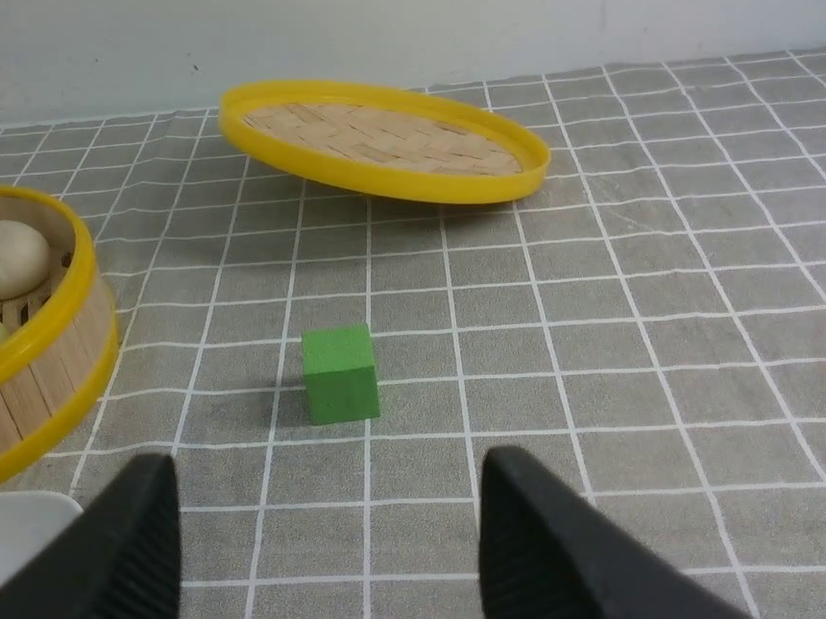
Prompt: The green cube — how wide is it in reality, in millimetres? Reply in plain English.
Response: Best guess: 34 millimeters.

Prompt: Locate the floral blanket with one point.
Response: I can't answer that: there isn't a floral blanket in the photo.

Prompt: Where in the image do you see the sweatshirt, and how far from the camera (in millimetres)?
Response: I can't see the sweatshirt here.

